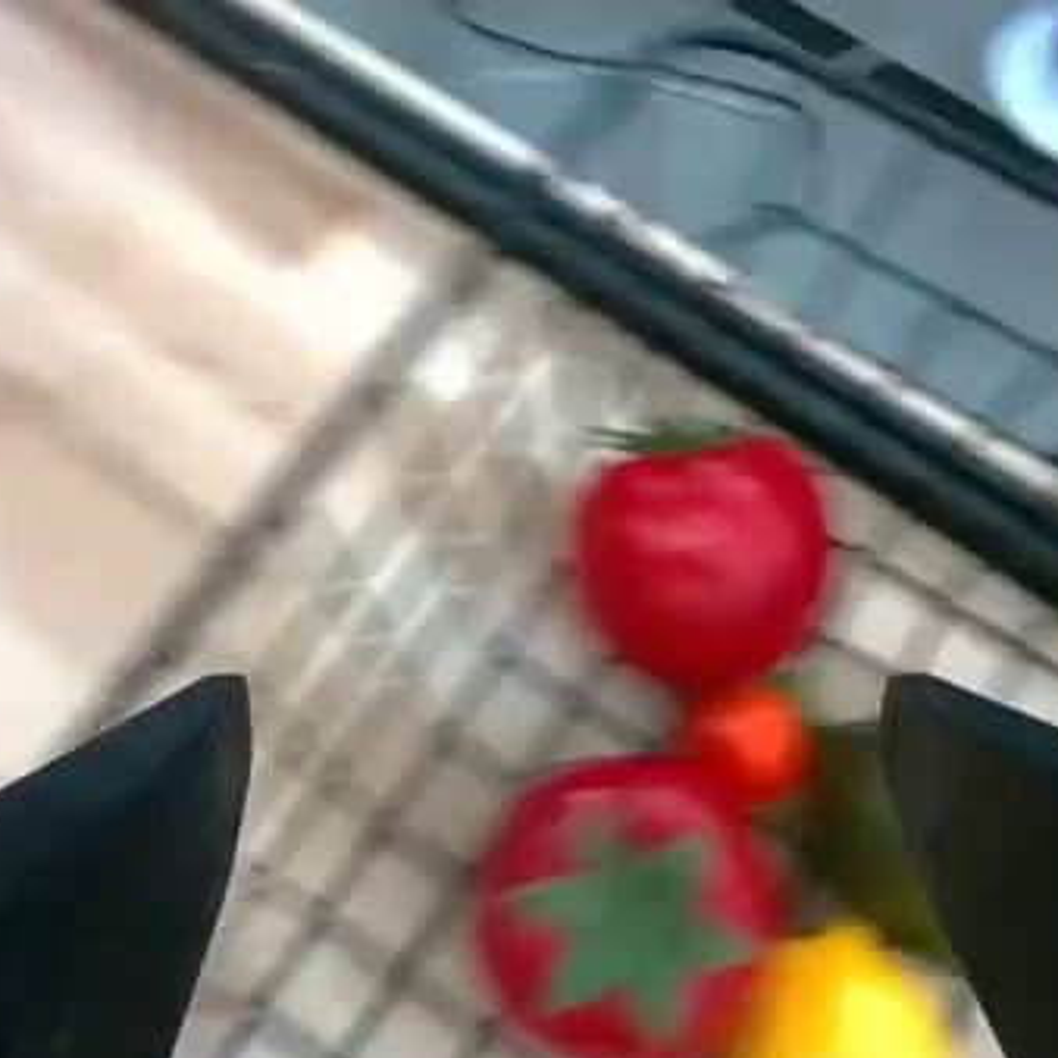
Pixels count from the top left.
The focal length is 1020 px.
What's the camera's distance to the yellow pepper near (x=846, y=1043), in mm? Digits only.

212

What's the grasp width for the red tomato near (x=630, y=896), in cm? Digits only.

6.0

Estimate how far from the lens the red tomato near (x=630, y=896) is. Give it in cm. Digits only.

20.3

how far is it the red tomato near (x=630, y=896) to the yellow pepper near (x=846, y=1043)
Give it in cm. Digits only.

5.9

